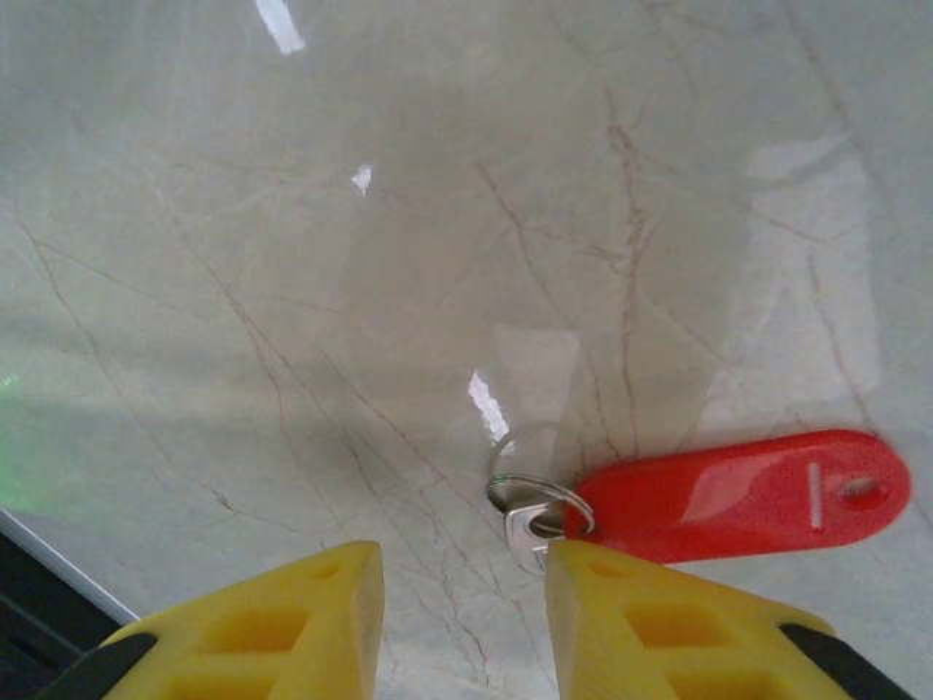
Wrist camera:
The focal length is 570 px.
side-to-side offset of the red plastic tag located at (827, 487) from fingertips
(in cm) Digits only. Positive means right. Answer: 5.2
